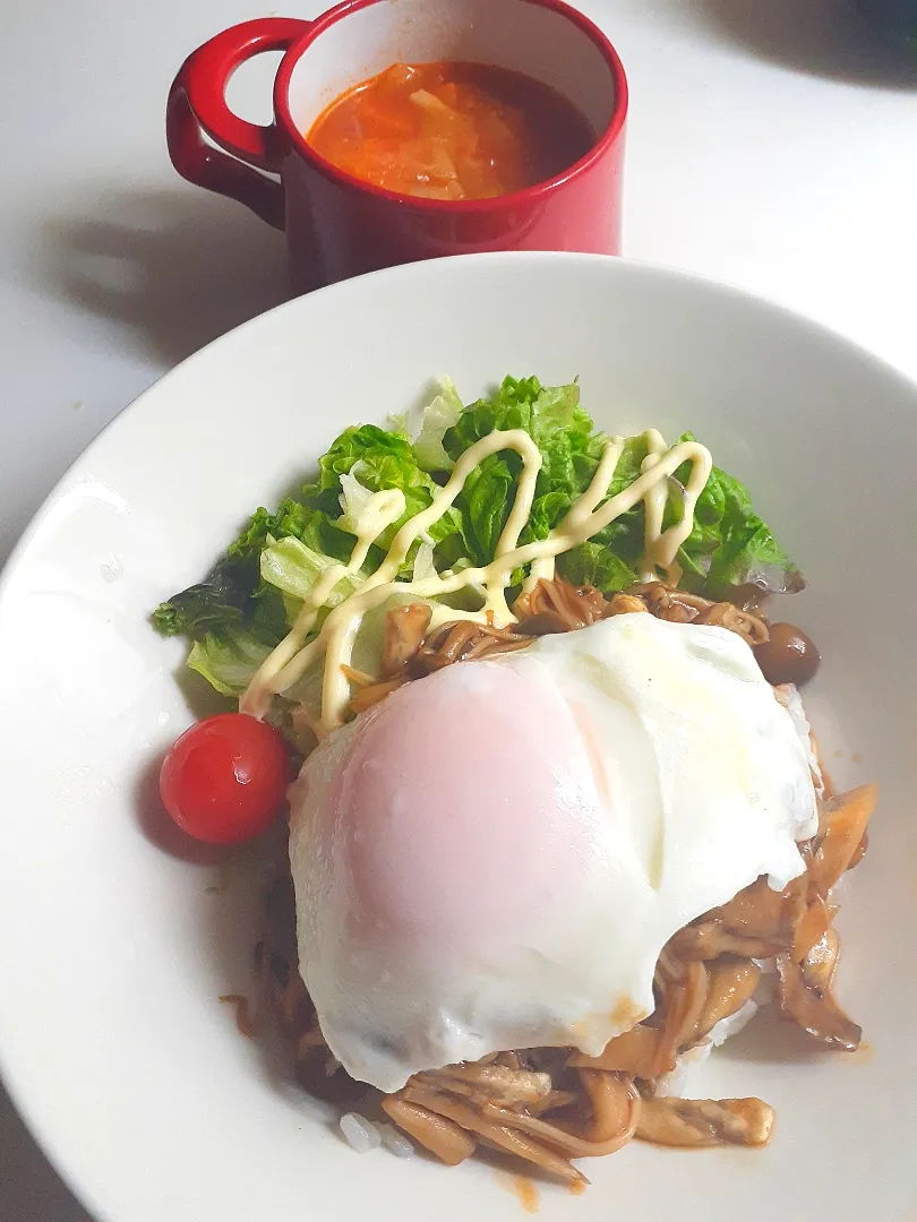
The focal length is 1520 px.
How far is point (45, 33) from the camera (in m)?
0.449
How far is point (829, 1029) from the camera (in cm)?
30.0
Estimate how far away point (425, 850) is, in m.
0.278
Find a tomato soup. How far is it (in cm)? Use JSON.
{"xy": [453, 131], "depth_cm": 35.3}
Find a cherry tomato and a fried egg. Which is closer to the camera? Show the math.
Cherry tomato: pixel (225, 779), depth ≈ 30.6 cm
Fried egg: pixel (536, 841), depth ≈ 27.7 cm
Compare the depths: 27.7 < 30.6
Closer to the camera: fried egg
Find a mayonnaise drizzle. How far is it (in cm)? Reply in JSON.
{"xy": [486, 576], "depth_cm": 33.8}
